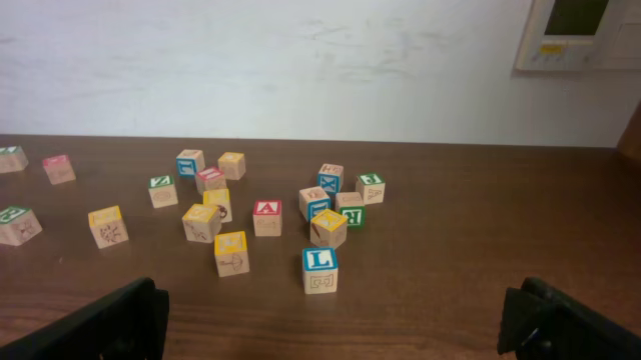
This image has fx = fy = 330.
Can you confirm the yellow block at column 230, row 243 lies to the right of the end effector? No.
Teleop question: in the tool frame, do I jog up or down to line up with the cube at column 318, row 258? Down.
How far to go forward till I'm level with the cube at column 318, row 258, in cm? Approximately 17.4 centimetres.
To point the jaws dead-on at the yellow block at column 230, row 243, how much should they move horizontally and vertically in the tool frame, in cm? Left: 8.7 centimetres, down: 12.1 centimetres.
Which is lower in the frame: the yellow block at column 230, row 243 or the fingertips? The fingertips.
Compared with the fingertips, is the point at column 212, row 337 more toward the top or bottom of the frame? Bottom.
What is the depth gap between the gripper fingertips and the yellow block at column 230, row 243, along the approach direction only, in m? Approximately 0.194 metres.
